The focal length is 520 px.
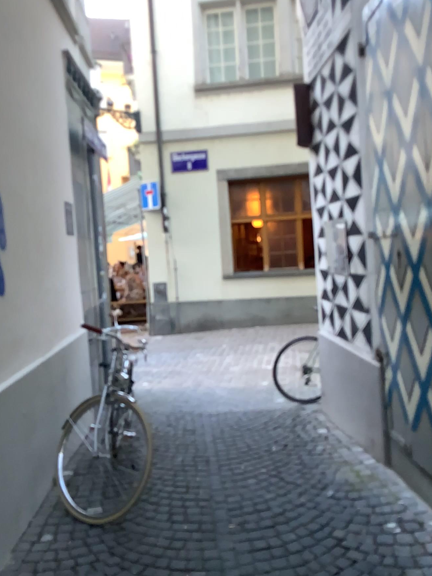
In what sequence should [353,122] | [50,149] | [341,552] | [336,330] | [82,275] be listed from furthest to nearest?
1. [82,275]
2. [336,330]
3. [50,149]
4. [353,122]
5. [341,552]

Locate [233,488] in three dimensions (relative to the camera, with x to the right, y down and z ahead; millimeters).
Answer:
(105, 1227, 3231)

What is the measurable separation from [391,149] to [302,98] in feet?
6.58

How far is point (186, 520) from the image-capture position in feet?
9.36

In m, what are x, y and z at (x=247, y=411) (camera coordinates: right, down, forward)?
(0.29, 1.14, 4.83)

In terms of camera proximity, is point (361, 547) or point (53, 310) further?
point (53, 310)

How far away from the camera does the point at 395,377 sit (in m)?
2.98

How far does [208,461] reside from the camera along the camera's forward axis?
3692 millimetres

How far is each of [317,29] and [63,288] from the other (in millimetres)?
2864

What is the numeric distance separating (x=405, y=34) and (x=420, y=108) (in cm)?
40

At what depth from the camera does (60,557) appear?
97.5 inches

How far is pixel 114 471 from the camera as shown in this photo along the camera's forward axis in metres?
2.95

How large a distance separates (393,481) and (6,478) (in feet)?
6.92

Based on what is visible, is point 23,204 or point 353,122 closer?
point 23,204

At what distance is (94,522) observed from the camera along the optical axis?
2.72m

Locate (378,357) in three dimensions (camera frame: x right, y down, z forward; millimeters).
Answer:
(1019, 434, 3276)

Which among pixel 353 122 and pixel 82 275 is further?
pixel 82 275

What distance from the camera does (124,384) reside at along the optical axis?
3217mm

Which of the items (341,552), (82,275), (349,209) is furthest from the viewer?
(82,275)

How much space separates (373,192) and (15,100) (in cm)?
220

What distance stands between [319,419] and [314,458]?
3.05 feet

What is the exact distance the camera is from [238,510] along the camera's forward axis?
2.94 metres

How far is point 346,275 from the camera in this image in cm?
384
